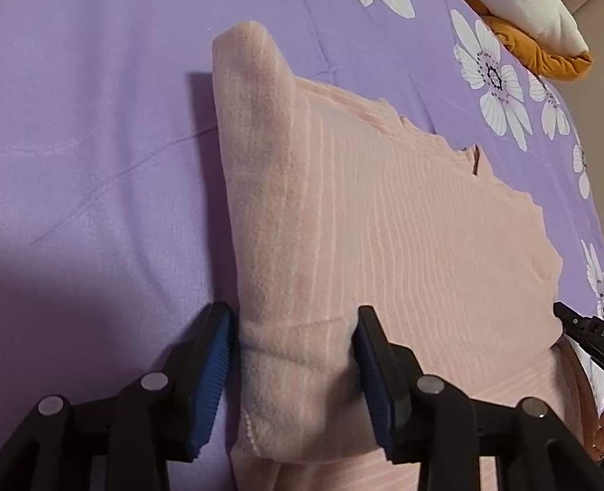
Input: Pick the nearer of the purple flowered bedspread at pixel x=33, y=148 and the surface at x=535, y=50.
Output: The purple flowered bedspread at pixel x=33, y=148 is closer to the camera.
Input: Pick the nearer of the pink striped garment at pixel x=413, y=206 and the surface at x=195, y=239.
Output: The surface at x=195, y=239 is closer to the camera.
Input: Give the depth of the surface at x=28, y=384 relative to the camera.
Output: I'd say 6.8 centimetres.
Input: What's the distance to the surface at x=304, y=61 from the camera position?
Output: Its depth is about 20.4 centimetres.
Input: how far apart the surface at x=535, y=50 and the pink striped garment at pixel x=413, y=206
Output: Estimated: 66.9 centimetres.
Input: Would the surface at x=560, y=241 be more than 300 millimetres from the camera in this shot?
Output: Yes.
